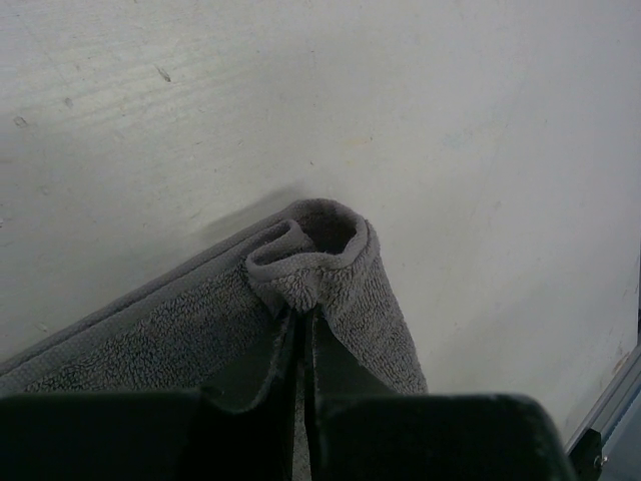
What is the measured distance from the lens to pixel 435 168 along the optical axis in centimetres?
21.2

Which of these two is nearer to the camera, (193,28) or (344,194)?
(193,28)

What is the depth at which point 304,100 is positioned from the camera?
0.524 feet

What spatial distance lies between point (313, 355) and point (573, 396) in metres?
0.409

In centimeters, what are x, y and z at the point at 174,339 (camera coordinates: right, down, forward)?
(-5.5, 3.4, 13.9)

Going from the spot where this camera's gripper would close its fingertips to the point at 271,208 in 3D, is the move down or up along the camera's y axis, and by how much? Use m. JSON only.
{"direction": "up", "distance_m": 0.039}

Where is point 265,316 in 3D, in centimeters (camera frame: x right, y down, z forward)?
(-2.5, 2.9, 15.7)

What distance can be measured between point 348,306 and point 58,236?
100mm

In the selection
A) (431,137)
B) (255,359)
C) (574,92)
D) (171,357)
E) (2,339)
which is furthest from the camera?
(574,92)

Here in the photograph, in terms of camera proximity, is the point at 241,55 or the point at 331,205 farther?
the point at 331,205

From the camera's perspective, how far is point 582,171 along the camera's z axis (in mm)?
317

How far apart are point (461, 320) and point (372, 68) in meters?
0.162

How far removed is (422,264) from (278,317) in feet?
0.382

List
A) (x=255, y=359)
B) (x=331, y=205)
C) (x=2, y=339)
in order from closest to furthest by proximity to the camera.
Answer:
(x=255, y=359) → (x=2, y=339) → (x=331, y=205)

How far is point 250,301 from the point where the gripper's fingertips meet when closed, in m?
0.022

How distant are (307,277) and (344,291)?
16 mm

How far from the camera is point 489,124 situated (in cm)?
23.4

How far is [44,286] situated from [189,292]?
0.044 meters

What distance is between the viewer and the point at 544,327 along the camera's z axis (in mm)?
323

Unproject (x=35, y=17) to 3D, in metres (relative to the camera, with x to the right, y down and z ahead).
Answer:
(-0.081, -0.063, 0.107)

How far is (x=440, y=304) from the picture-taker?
9.24 inches

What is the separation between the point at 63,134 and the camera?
0.115m

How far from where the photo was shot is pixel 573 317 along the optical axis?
35.5cm

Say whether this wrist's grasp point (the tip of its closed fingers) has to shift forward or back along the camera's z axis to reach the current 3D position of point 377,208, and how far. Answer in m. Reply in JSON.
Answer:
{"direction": "forward", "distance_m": 0.044}

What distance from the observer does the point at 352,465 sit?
0.030m

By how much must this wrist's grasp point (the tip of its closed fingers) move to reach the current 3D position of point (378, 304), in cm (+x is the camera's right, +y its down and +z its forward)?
(2.9, 0.1, 1.5)

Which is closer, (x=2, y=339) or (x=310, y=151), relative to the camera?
(x=2, y=339)
